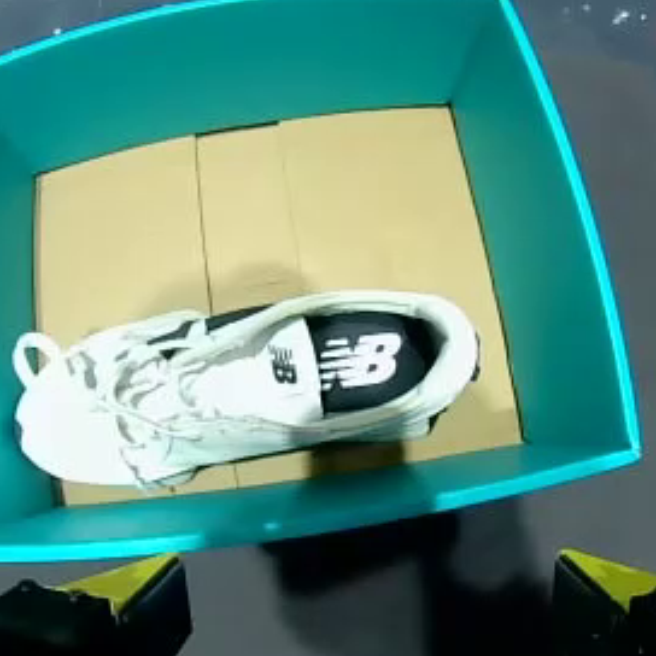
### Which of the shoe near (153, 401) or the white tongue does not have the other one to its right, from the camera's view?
the white tongue

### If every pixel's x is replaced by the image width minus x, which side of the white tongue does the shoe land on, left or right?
right

